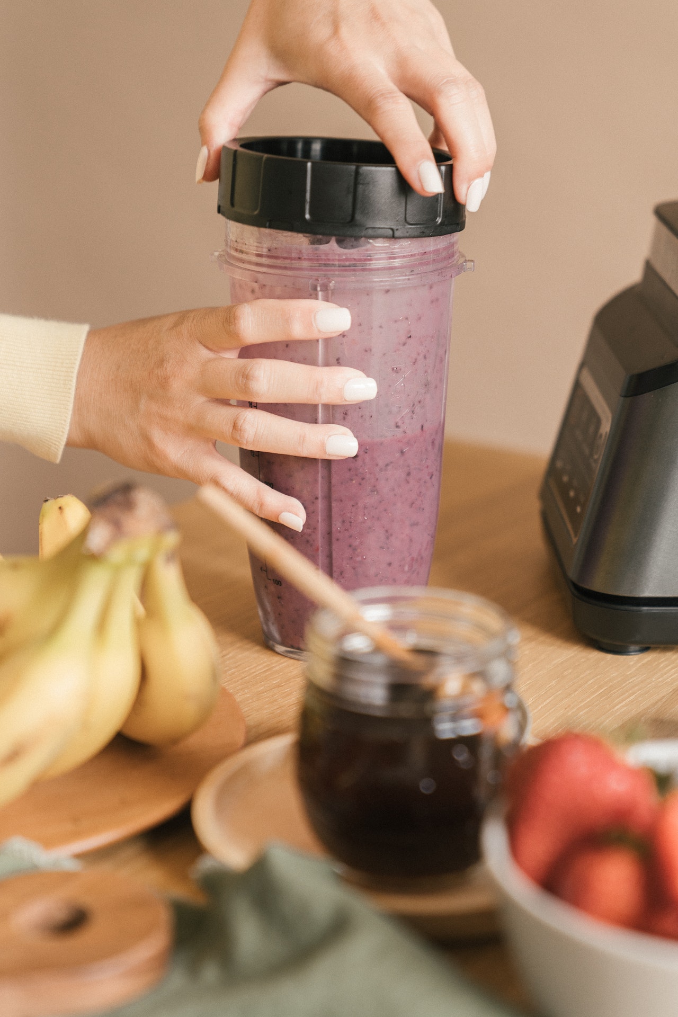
Query: Judging by the image, how wide do you think the blender cup at (x=389, y=341) is?
(1) 9.6 cm
(2) 27.3 cm
(3) 16.2 cm
Result: 1
Query: Estimate the distance between the camera and the yellow banana at (x=110, y=666).
(1) 188.3 cm
(2) 56.8 cm
(3) 103.5 cm
(4) 31.2 cm
Result: 2
Query: width check, the glass jar at (x=408, y=733) vs 10 cm: is it wider
(1) No
(2) Yes
Result: 1
Query: For my lab report, what is the width of the wooden stick at (x=303, y=573)?
Result: 0.9 cm.
